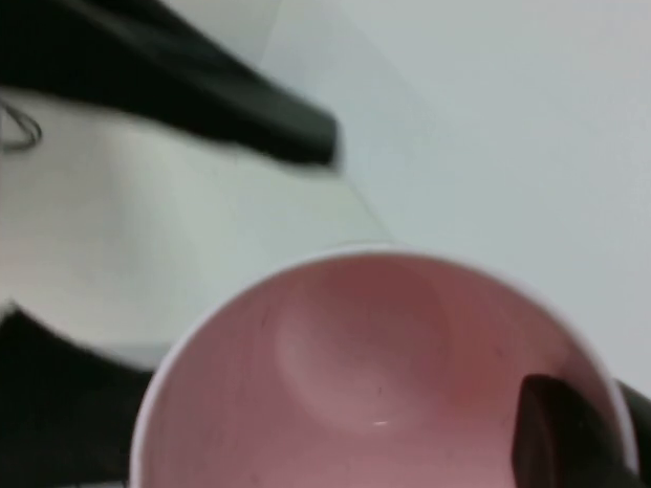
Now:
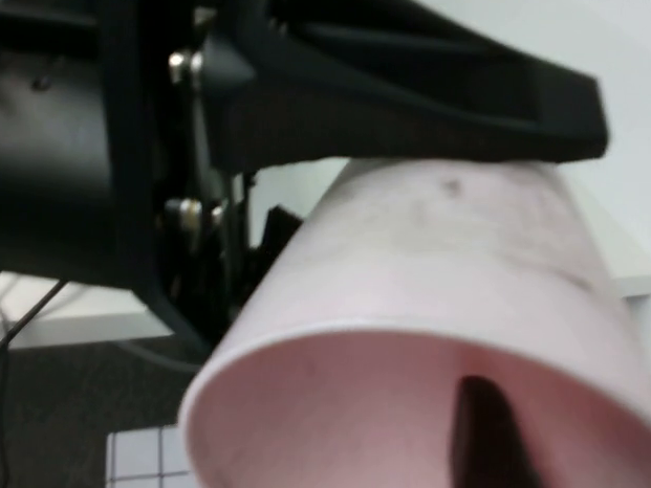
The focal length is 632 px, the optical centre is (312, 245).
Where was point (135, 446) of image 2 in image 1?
out of view
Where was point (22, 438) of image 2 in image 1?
out of view
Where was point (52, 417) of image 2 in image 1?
out of view
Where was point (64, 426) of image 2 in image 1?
out of view
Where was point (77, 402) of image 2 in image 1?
out of view
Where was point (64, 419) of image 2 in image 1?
out of view
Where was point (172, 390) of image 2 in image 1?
out of view
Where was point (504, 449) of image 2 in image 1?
on the gripper
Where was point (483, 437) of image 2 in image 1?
on the gripper
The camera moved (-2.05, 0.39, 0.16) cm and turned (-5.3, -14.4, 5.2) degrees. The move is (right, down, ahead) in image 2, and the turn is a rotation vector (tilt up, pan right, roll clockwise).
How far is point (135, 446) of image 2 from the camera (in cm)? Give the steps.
Match in image 1: out of view, so can't triangulate
Estimated depth ~ 49.1 cm
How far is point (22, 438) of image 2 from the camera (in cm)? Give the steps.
Match in image 1: out of view, so can't triangulate
Estimated depth ~ 144.2 cm
